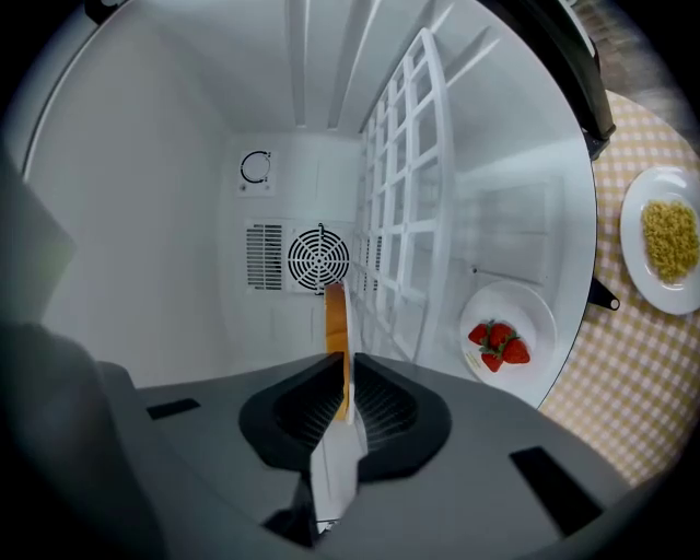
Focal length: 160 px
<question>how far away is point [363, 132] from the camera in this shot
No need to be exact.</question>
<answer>18 centimetres</answer>
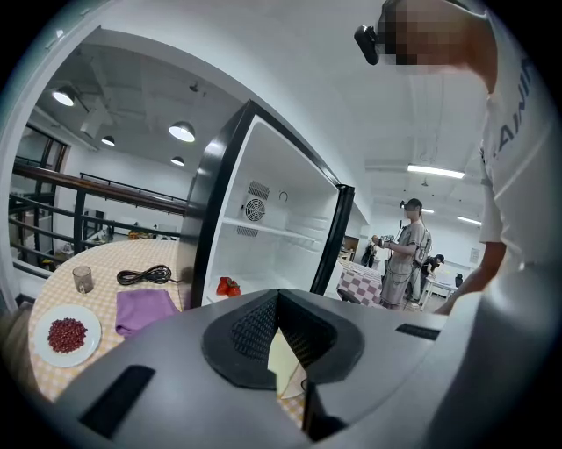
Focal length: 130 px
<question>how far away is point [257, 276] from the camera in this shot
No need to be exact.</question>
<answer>51 centimetres</answer>
